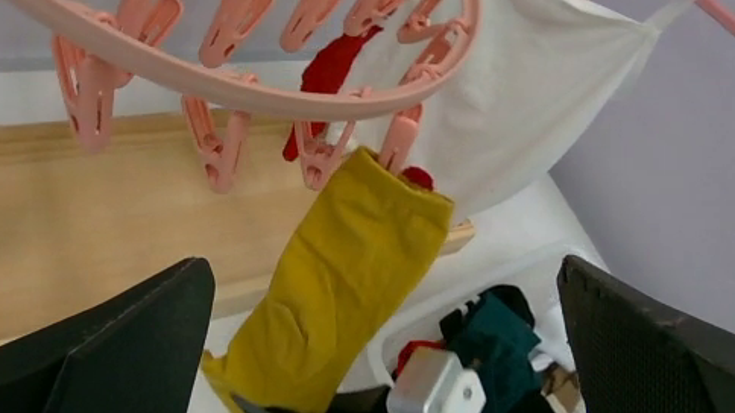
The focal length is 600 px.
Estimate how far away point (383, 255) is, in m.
0.355
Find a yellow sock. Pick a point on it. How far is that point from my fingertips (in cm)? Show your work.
Where the fingertips would meet: at (379, 271), depth ≈ 14.9 cm
Yellow sock: at (337, 278), depth ≈ 36.0 cm
Ahead = object depth - fingertip depth = 36.0 - 14.9 = 21.1 cm
Right of the fingertips ≈ -2.4 cm
Down from the fingertips ≈ 3.1 cm
Distance = √(ahead² + right² + down²) = √(21.1² + (-2.4)² + 3.1²) = 21.5 cm
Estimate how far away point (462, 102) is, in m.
0.655
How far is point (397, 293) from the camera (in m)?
0.363
